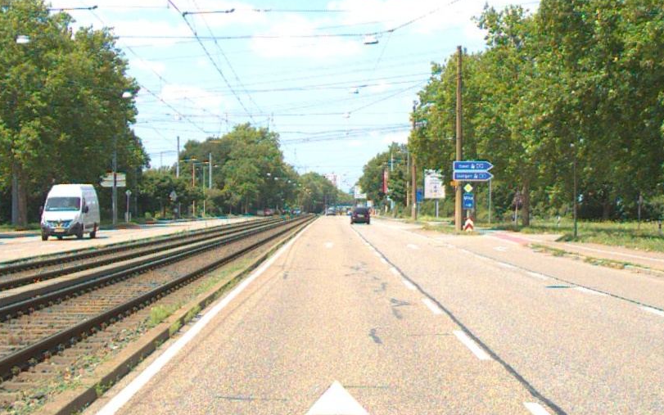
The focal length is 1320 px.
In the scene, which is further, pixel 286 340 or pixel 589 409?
pixel 286 340

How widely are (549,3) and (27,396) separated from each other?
147 ft

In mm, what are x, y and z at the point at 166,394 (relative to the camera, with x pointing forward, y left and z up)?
(10927, 1361, -1475)

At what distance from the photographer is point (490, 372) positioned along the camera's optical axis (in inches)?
499

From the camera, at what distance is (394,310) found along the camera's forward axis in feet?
65.7

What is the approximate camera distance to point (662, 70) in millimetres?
45460

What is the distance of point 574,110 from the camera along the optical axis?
200 ft

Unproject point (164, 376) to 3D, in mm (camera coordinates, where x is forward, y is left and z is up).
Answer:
(12105, 1532, -1472)

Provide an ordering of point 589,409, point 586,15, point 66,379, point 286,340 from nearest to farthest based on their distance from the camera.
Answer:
1. point 589,409
2. point 66,379
3. point 286,340
4. point 586,15

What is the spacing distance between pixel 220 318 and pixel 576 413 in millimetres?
8632

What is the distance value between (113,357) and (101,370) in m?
0.90

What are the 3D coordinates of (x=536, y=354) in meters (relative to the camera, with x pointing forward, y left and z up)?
(14.47, -2.25, -1.54)

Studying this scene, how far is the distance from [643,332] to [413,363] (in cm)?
495

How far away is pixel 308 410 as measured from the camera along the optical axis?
33.5 feet

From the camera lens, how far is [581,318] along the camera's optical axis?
63.0 ft

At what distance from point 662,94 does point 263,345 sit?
3651 cm

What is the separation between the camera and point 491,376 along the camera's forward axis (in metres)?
12.3

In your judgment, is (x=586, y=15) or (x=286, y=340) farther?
(x=586, y=15)

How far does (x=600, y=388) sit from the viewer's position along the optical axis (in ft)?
38.4

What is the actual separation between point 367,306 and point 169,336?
628cm

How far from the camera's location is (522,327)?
17.8 metres

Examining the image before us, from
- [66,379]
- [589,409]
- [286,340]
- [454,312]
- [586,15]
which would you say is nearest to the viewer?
[589,409]

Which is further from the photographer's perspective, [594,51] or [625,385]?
[594,51]
